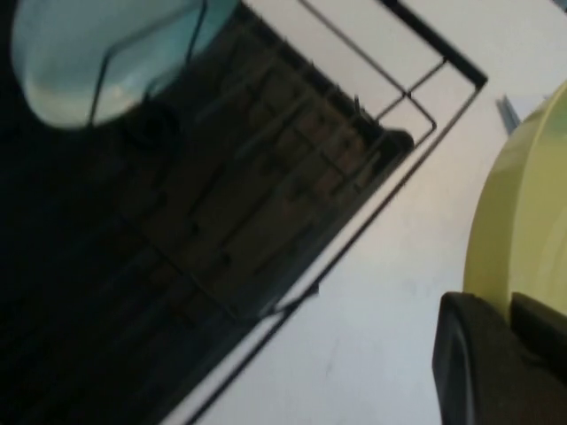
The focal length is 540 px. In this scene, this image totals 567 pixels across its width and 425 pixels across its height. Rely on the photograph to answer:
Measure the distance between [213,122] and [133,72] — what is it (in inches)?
2.63

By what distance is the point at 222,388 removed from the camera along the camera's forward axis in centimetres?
33.1

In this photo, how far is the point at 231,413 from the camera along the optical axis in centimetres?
32.7

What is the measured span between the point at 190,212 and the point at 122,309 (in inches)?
3.18

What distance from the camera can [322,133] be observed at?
435 mm

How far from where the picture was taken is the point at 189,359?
0.324 m

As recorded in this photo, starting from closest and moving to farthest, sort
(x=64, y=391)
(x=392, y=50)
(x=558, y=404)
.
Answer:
1. (x=558, y=404)
2. (x=64, y=391)
3. (x=392, y=50)

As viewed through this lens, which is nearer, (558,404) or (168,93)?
(558,404)

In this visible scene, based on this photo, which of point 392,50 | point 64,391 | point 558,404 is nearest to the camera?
point 558,404

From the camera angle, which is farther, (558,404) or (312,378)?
(312,378)

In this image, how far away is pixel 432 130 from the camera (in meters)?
0.480

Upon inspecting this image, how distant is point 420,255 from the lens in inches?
16.61

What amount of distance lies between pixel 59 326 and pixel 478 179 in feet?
1.173

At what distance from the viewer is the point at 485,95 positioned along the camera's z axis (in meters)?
0.528

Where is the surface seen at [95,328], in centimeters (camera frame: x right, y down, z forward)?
(-10.7, 6.4, 31.8)

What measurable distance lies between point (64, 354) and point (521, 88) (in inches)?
19.17

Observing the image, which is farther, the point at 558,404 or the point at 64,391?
the point at 64,391

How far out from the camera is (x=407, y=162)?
45.8 centimetres

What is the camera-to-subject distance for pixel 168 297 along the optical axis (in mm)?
339

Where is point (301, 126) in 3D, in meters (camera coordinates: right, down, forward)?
(0.019, -0.075, 0.432)

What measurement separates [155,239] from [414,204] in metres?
0.214

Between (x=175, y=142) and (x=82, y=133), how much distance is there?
0.205ft

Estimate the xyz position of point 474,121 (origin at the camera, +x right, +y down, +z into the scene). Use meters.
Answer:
(0.184, -0.092, 0.507)
